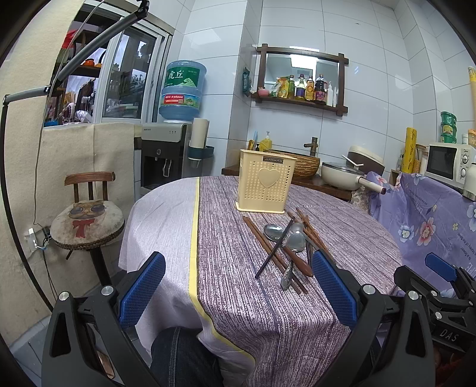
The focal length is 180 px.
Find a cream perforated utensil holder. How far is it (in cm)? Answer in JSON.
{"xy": [265, 174], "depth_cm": 44.7}
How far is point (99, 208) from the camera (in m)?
0.57
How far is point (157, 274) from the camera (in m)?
0.10
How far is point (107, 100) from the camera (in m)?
0.72
